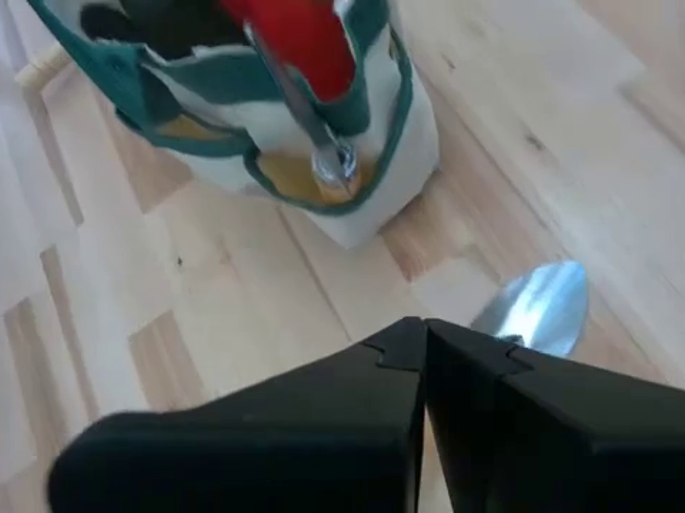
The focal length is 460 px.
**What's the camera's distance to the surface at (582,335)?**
222 mm

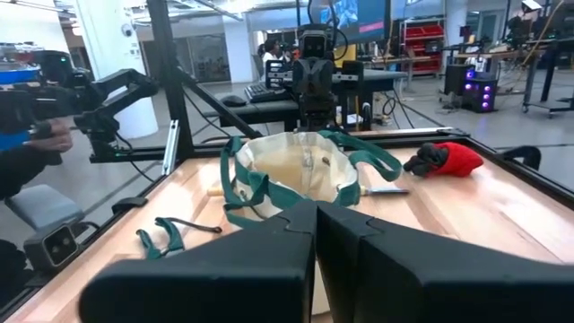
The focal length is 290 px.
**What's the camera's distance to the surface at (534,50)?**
3659 mm

